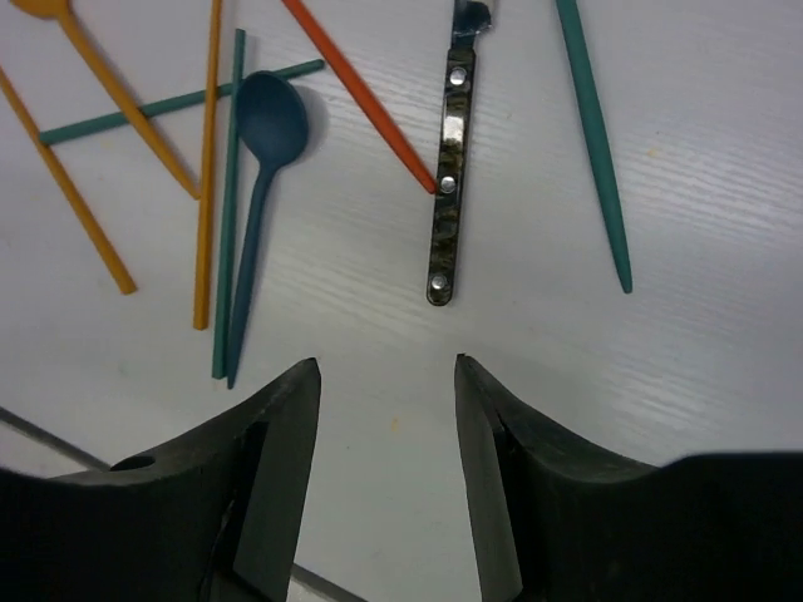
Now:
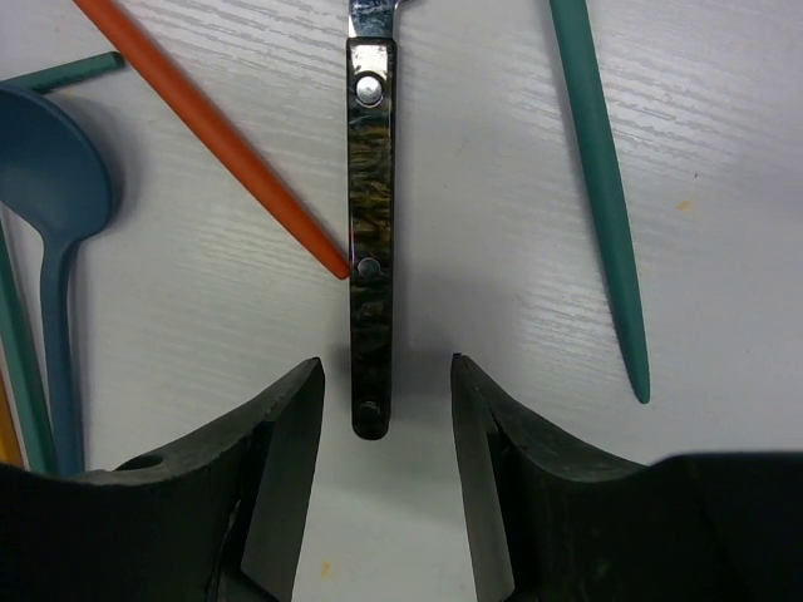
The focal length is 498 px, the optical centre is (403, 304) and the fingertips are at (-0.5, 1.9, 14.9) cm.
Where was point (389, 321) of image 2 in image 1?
[457, 219]
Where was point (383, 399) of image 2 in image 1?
[449, 274]
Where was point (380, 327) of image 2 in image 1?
[451, 224]
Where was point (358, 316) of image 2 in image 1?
[437, 216]
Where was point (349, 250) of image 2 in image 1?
[437, 172]
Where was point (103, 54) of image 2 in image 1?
[315, 60]
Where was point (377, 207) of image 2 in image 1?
[455, 145]
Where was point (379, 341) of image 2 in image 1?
[450, 233]
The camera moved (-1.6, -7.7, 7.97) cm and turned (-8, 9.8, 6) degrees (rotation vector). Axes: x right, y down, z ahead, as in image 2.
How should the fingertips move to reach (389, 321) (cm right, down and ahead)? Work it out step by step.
Match in image 1: (457, 219)
Lens distortion: small
Corrected for the turn = (457, 219) rotated by (8, -9.8, -6) degrees = (359, 145)
Disparity in y = 145 - 321 = -176 px
Pixels from centre = 145 - 304 = -159 px
Depth = (focal length * move down - pixels from centre * move ahead) / disparity = (498 * (-7.7) - (-159) * 7.97) / (-176) = (-3834.6 - (-1267.23)) / (-176) = -2567.37 / (-176) = 14.6 cm
Right of the camera = (x - centre x) * depth / focal length = (389 - 403) * 14.6 / 498 = -0.4 cm
Down from the camera = (y - centre y) * depth / focal length = (321 - 304) * 14.6 / 498 = 0.5 cm
Offset = (right, down, depth) - fingertips = (-0.4, 0.5, 14.6) - (-0.5, 1.9, 14.9) = (0.1, -1.4, -0.3) cm
Between the fingers? maybe
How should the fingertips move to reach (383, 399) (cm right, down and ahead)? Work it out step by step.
Match in image 1: (449, 274)
Lens distortion: small
Corrected for the turn = (449, 274) rotated by (8, -9.8, -6) degrees = (357, 203)
Disparity in y = 203 - 399 = -196 px
Pixels from centre = 203 - 304 = -101 px
Depth = (focal length * move down - pixels from centre * move ahead) / disparity = (498 * (-7.7) - (-101) * 7.97) / (-196) = (-3834.6 - (-804.97)) / (-196) = -3029.63 / (-196) = 15.5 cm
Right of the camera = (x - centre x) * depth / focal length = (383 - 403) * 15.5 / 498 = -0.6 cm
Down from the camera = (y - centre y) * depth / focal length = (399 - 304) * 15.5 / 498 = 3.0 cm
Offset = (right, down, depth) - fingertips = (-0.6, 3.0, 15.5) - (-0.5, 1.9, 14.9) = (-0.1, 1.1, 0.6) cm
Between the fingers? maybe
